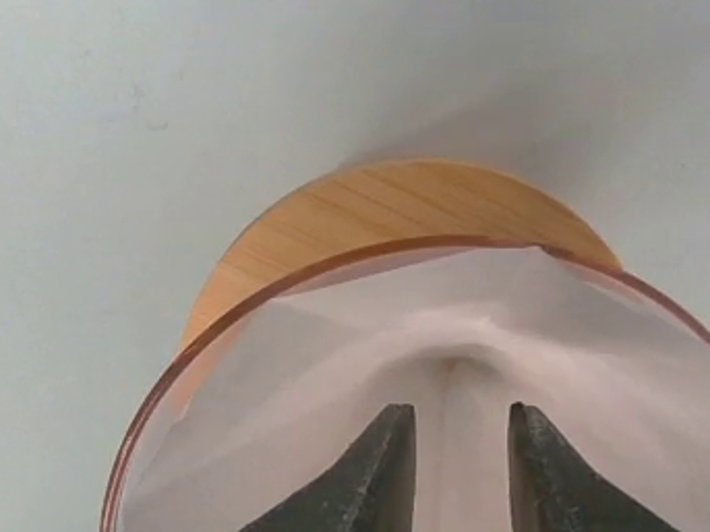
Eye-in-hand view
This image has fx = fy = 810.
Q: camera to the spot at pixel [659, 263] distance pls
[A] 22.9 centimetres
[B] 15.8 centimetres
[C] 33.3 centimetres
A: C
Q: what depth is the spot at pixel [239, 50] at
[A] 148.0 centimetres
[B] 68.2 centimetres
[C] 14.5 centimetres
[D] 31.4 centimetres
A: D
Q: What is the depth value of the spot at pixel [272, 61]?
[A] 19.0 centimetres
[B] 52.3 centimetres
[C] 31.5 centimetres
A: C
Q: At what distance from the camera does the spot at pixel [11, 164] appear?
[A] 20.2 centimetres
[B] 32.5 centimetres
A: B
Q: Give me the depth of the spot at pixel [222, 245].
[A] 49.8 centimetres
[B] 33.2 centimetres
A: B
